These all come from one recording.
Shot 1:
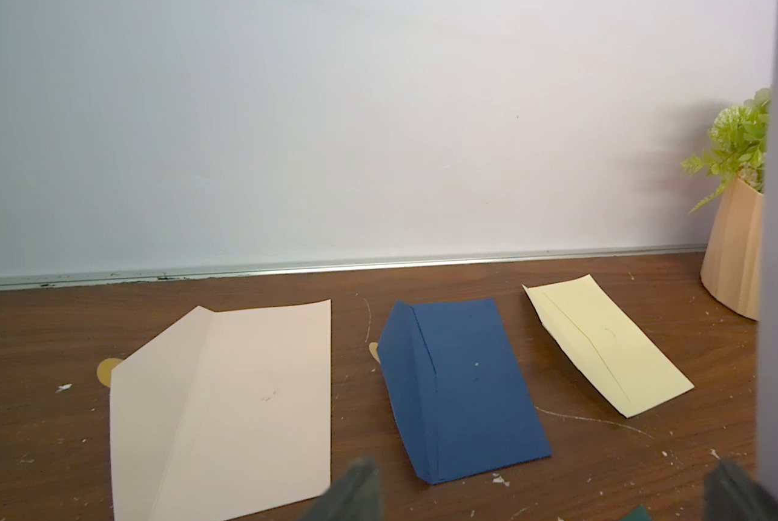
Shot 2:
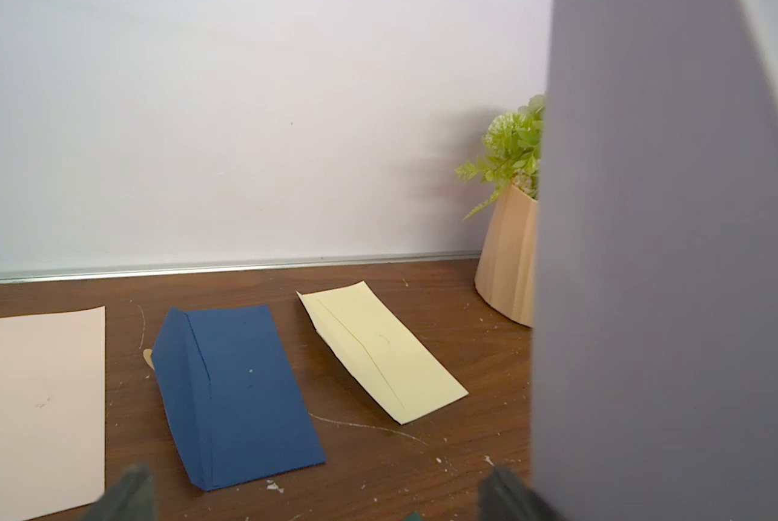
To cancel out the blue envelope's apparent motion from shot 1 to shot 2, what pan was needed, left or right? left
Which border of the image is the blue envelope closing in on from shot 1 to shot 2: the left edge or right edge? left edge
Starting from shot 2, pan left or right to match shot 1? left
